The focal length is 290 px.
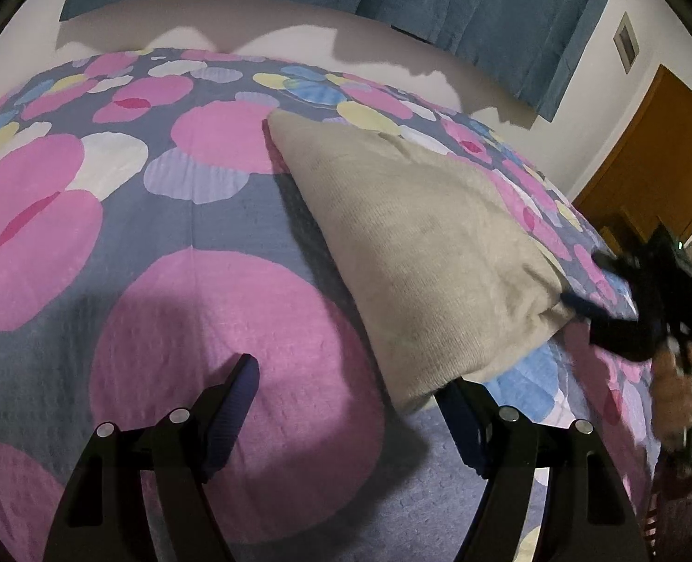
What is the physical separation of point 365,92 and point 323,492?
1.972 ft

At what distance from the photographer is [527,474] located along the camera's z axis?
45 millimetres

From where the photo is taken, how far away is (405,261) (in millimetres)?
128

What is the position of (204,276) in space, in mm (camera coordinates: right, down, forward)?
(-70, -2, 130)

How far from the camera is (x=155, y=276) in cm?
11.9

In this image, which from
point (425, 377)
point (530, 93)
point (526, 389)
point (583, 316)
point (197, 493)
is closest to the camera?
point (197, 493)

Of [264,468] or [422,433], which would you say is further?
[422,433]

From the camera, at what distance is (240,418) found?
8.6 cm

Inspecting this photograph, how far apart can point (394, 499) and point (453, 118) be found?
31.99 inches

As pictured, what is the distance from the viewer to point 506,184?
0.43 meters

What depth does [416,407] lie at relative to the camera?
10.7 cm

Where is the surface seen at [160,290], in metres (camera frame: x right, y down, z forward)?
(-0.088, 0.004, 0.115)

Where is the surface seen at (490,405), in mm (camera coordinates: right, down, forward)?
(46, 39, 76)

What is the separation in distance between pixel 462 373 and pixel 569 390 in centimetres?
15.3

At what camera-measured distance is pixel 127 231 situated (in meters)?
0.13

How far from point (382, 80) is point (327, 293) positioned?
781 millimetres

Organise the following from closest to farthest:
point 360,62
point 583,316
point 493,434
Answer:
point 493,434, point 583,316, point 360,62

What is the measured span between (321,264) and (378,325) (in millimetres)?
54

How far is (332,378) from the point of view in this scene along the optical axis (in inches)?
4.68

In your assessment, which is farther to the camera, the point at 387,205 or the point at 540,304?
the point at 540,304

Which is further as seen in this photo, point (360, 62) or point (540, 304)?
point (360, 62)

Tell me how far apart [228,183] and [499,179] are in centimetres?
44.3

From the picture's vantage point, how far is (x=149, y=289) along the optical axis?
0.371 feet
